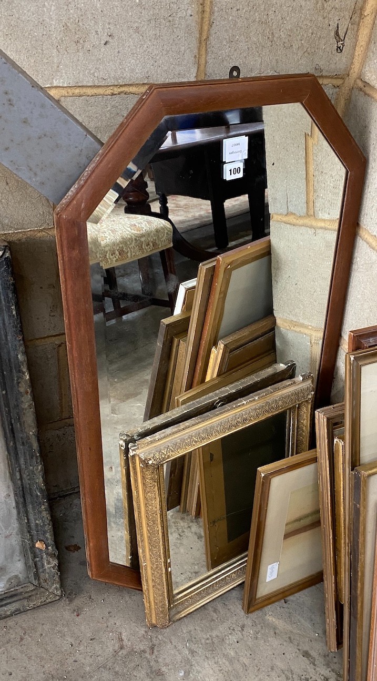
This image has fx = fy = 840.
**Give the 3D distance separating the mahogany mirror frame @ x=79, y=262 and the spot at pixel x=252, y=132. Use centimetres. Digits only.**
40

**How far into the scene is the mahogany mirror frame @ x=79, y=262, counting from the camera? Use centimetres. Digits only.**
140

**Depth of the spot at pixel x=127, y=39 from the viewer? Use centimetres. Digits only.**
147

**Depth check: is the spot at pixel x=252, y=132 in front of the spot at pixel x=283, y=376 from the camera's point of view?**
yes

**Does the spot at pixel x=46, y=13 fall at a range of less than 210 centimeters from the camera?**
yes

**Please give distance of the spot at pixel x=127, y=39 from the spot at pixel x=283, y=376. Use centimetres. Digits only.**
73

